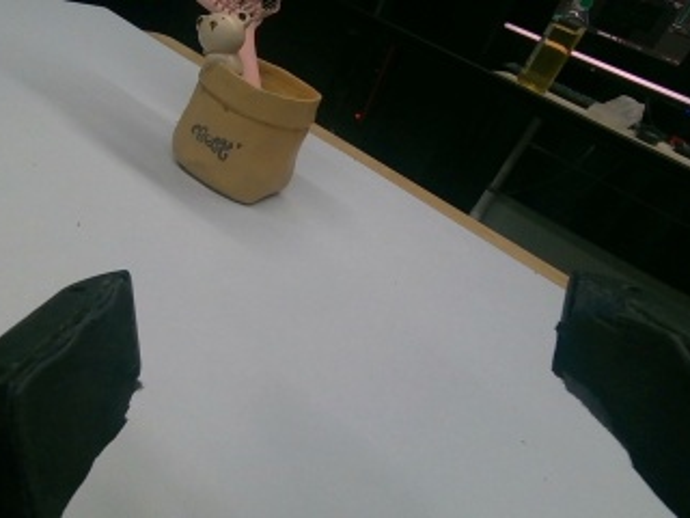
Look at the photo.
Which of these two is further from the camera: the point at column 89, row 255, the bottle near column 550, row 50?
bottle near column 550, row 50
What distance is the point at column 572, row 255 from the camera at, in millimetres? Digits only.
1666
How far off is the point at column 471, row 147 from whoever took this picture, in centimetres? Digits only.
167.6
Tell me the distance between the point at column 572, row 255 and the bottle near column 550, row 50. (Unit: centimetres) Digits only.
76.1
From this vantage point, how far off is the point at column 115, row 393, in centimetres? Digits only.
7.4
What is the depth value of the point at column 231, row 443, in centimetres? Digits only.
16.6
